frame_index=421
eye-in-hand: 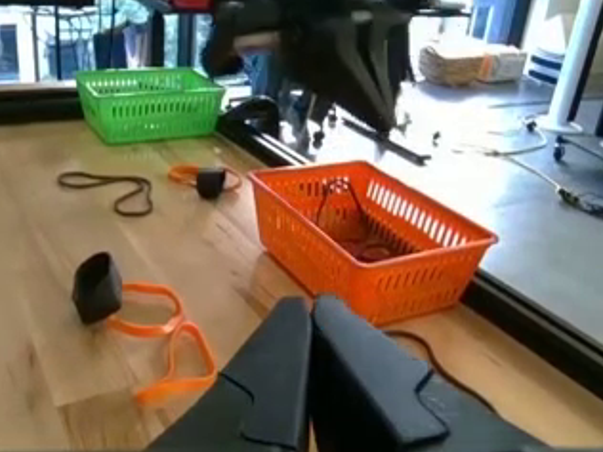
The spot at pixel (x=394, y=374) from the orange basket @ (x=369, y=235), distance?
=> 430 mm
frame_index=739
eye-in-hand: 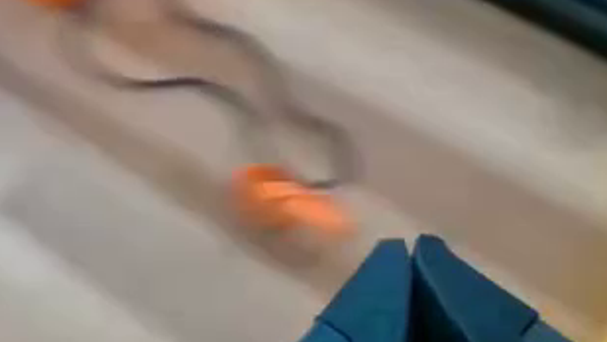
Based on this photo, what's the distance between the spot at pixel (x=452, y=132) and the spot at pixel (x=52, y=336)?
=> 173 mm
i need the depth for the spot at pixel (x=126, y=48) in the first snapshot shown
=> 3148 mm
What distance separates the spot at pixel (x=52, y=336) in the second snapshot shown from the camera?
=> 249 mm
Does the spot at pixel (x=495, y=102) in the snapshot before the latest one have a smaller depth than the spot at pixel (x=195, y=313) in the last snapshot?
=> No
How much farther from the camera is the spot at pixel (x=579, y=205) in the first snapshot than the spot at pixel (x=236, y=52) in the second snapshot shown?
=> 2697 mm
